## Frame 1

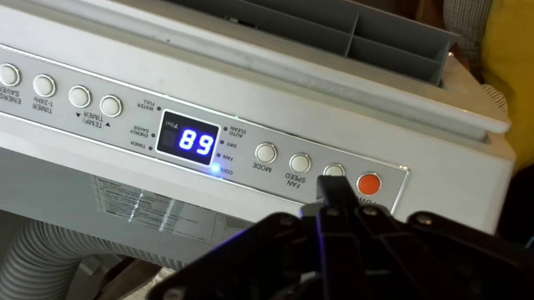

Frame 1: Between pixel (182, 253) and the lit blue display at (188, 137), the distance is 15 centimetres.
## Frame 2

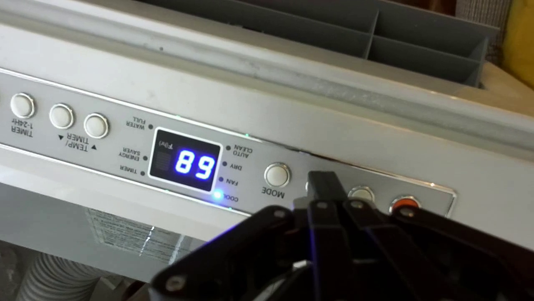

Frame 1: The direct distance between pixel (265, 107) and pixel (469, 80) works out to 20 centimetres.
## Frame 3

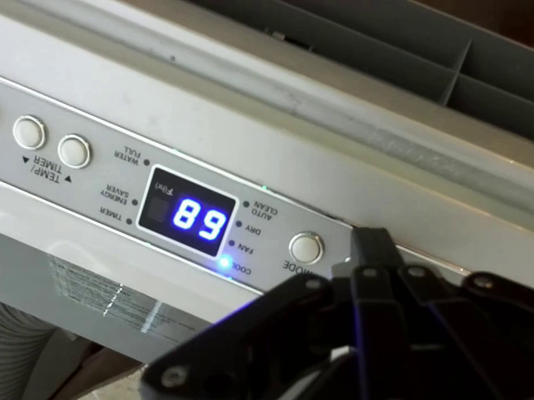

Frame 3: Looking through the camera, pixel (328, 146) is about 18 centimetres away.
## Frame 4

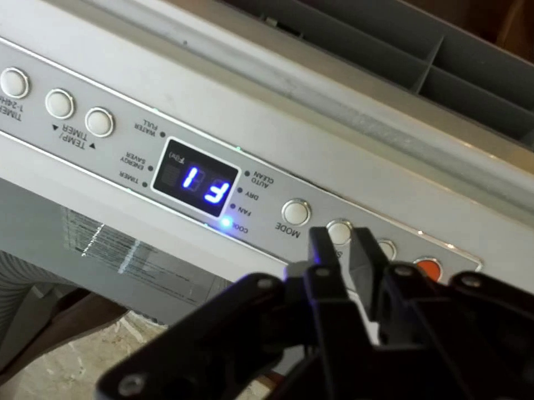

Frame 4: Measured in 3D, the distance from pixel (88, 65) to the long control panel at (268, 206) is 12 centimetres.
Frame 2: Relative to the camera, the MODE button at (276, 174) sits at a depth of 18 centimetres.
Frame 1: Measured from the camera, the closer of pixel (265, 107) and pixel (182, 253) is pixel (265, 107).
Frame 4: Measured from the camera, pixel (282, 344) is 12 centimetres away.
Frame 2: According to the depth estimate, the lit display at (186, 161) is 19 centimetres from the camera.
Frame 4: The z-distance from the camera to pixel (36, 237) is 31 centimetres.
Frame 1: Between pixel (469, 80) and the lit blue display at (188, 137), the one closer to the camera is the lit blue display at (188, 137).
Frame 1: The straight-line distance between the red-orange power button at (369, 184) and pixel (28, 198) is 32 centimetres.
